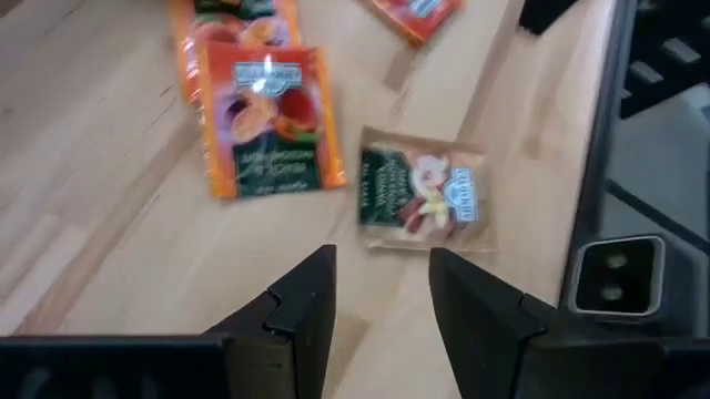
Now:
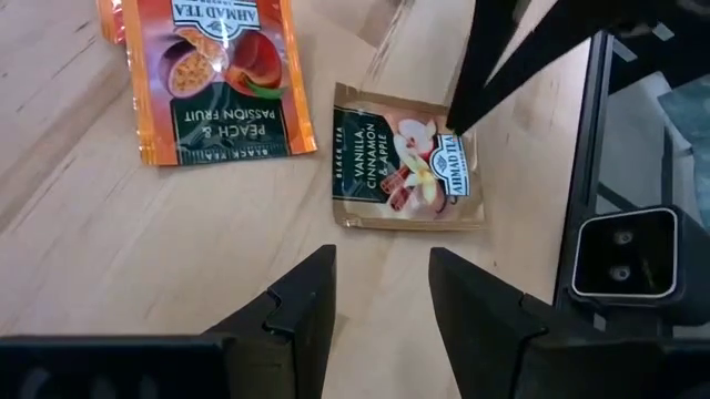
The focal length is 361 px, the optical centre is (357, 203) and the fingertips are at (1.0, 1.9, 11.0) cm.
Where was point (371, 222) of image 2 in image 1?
[391, 243]
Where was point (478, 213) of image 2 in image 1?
[484, 236]
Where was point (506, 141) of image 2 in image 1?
[514, 171]
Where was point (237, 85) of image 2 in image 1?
[283, 132]
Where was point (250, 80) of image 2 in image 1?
[293, 127]
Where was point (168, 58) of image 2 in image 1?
[230, 112]
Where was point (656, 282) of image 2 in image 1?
[642, 301]
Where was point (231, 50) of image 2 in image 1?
[279, 103]
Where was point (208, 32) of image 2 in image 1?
[262, 90]
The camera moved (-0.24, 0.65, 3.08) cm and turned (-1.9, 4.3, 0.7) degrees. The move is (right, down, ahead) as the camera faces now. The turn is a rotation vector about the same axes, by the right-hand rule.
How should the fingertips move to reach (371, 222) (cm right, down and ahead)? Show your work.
Same point in image 1: (391, 243)
Lens distortion: small
Corrected for the turn = (391, 243) rotated by (1.9, -4.3, -0.7) degrees = (364, 231)
Shift in y = 231 - 222 = 9 px, too small to triangulate
Depth ≈ 15.8 cm
Right of the camera = (x - centre x) · depth / focal length = (371 - 357) · 15.8 / 361 = 0.6 cm
Down from the camera = (y - centre y) · depth / focal length = (222 - 203) · 15.8 / 361 = 0.8 cm
Offset = (right, down, depth) - fingertips = (0.6, 0.8, 15.8) - (1.0, 1.9, 11.0) = (-0.4, -1.1, 4.8) cm
Would closing now pinch that exact spot? no
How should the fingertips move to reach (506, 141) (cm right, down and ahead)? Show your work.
Same point in image 1: (514, 171)
Lens distortion: small
Corrected for the turn = (514, 171) rotated by (1.9, -4.3, -0.7) degrees = (483, 158)
Shift in x = 483 - 506 = -23 px
Pixels from centre = 483 - 357 = 126 px
Depth = (focal length · move right - pixels from centre · move ahead) / shift = (361 · (-0.24) - 126 · 3.08) / (-23) = (-86.64 - 388.08) / (-23) = -474.72 / (-23) = 20.6 cm
Right of the camera = (x - centre x) · depth / focal length = (506 - 357) · 20.6 / 361 = 8.5 cm
Down from the camera = (y - centre y) · depth / focal length = (141 - 203) · 20.6 / 361 = -3.5 cm
Offset = (right, down, depth) - fingertips = (8.5, -3.5, 20.6) - (1.0, 1.9, 11.0) = (7.5, -5.4, 9.6) cm
Would closing now pinch that exact spot? no
